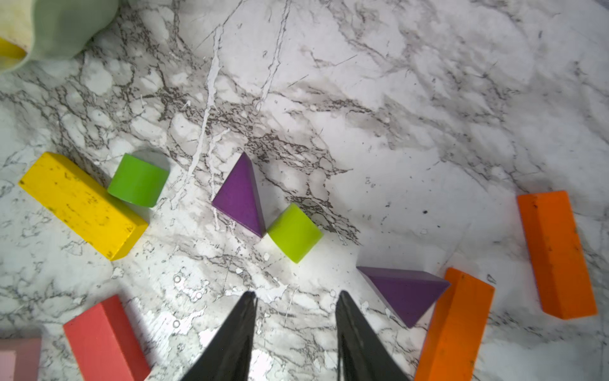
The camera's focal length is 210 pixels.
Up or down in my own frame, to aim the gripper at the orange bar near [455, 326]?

Down.

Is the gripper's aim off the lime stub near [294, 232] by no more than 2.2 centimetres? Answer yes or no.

Yes.

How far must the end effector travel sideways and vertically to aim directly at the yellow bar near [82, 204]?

Left 15.9 centimetres, up 0.6 centimetres.

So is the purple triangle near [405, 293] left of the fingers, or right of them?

Right.

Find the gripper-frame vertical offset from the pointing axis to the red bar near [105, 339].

Down 6.6 centimetres.

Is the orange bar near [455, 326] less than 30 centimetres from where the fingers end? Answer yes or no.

Yes.

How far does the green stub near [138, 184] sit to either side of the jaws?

Left 12.0 centimetres.

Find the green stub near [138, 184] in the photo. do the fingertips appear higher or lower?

Lower.

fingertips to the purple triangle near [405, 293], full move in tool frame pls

Right 7.2 centimetres, down 3.7 centimetres, forward 3.6 centimetres.

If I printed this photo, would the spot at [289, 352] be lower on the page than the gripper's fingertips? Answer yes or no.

Yes.

